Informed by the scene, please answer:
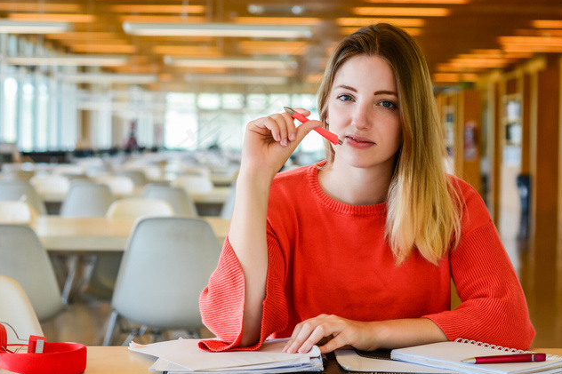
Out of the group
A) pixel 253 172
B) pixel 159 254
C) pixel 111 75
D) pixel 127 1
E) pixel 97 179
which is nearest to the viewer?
pixel 253 172

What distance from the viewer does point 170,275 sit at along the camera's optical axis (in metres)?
2.53

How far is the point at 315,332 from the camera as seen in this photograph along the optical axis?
113 centimetres

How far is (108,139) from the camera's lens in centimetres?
2025

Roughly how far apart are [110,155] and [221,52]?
3.45 m

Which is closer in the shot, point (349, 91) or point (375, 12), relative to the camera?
point (349, 91)

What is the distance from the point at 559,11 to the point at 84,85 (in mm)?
14177

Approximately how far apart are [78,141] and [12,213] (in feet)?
43.4

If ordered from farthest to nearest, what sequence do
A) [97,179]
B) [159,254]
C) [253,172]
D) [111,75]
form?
1. [111,75]
2. [97,179]
3. [159,254]
4. [253,172]

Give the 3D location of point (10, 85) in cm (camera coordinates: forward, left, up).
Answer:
(1338, 519, 194)

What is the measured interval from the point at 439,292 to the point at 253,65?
385 inches

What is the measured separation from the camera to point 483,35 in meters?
10.7

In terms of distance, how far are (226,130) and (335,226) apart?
73.7ft

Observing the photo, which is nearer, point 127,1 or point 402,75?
point 402,75

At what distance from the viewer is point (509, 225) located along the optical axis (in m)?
9.28

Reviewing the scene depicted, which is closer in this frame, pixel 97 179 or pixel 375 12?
pixel 97 179

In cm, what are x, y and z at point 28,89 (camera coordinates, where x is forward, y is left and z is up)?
(1472, 533, 206)

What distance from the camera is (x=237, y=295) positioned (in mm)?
1238

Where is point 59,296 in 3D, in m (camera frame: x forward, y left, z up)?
(2.54, 0.80, -0.40)

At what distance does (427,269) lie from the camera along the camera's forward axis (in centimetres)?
137

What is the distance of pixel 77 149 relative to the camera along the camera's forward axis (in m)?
14.4

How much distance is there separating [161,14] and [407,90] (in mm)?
9209

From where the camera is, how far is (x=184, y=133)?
25.4 metres
